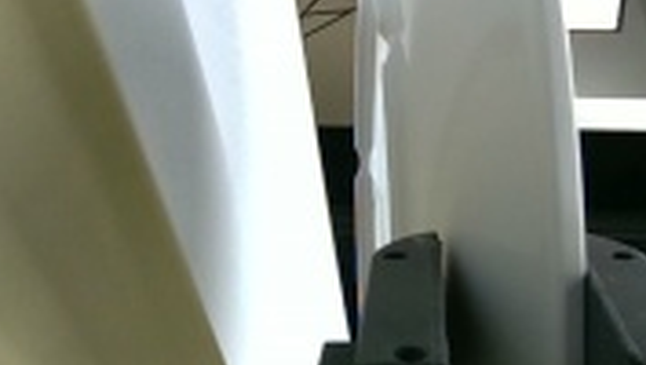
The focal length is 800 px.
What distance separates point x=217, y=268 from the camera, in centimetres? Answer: Its depth is about 27.3 centimetres.
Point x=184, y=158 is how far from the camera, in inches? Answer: Approximately 9.6 inches.
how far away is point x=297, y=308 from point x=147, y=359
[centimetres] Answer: 19.4 centimetres or so.
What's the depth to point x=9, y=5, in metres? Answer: It's roughly 0.154 metres from the lens.
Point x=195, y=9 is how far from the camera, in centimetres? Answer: About 25.4 centimetres from the camera.
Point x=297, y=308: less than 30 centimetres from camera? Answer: No
